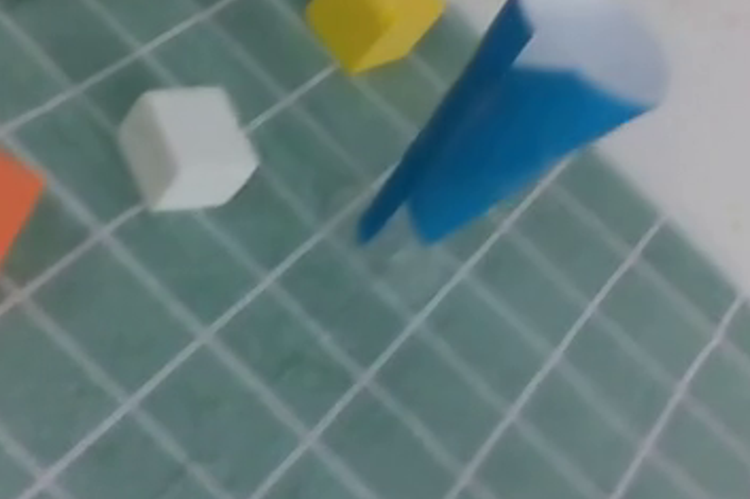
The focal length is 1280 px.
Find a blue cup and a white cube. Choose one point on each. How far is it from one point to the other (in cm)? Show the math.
Blue cup: at (566, 66), depth ≈ 38.2 cm
White cube: at (188, 151), depth ≈ 43.6 cm
Difference in the image plane ≈ 11.5 cm
Depth difference = 43.6 − 38.2 = 5.4 cm
Straight-line distance = √(difference in the image plane² + depth difference²) = √(11.5² + 5.4²) = 12.7 cm
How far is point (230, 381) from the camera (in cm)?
42.8
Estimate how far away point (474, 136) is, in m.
0.418
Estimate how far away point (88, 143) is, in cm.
45.4
